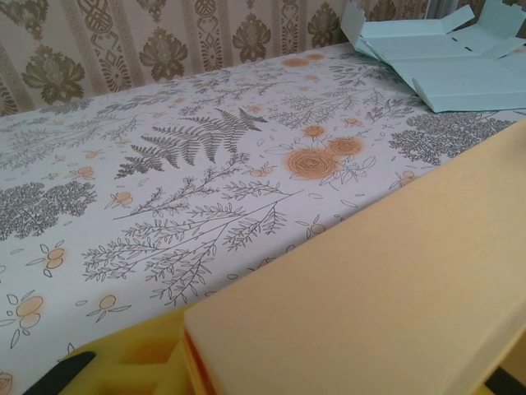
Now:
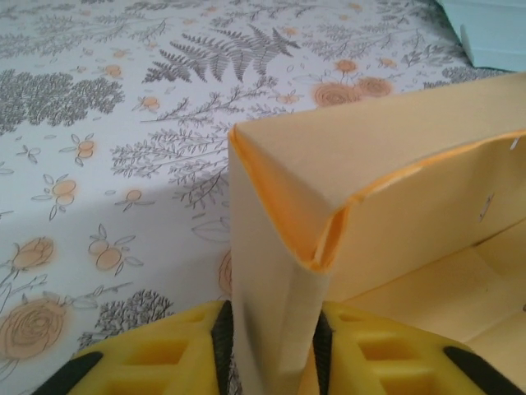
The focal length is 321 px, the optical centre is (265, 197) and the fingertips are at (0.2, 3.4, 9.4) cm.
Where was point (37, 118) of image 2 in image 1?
[4, 233]
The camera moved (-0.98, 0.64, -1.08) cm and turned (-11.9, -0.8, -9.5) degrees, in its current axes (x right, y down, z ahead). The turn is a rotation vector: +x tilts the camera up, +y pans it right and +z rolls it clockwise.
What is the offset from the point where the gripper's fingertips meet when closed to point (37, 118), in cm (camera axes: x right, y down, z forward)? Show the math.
Same point in image 1: (4, 233)
Lens distortion: small
Corrected for the turn = (4, 233) rotated by (11.9, 0.8, 9.5) degrees = (11, 123)
Shift in x = 11 - 37 = -26 px
Pixels from centre = 11 - 265 = -254 px
Depth = (focal length · move right - pixels from centre · move ahead) / shift = (321 · (-0.98) - (-254) · (-1.08)) / (-26) = (-314.58 - 274.32) / (-26) = -588.9 / (-26) = 22.6 cm
Right of the camera ≈ -16.3 cm
Down from the camera ≈ -5.7 cm
Offset = (right, down, depth) - fingertips = (-16.3, -5.7, 22.6) - (0.2, 3.4, 9.4) = (-16.5, -9.1, 13.2) cm
Between the fingers? no
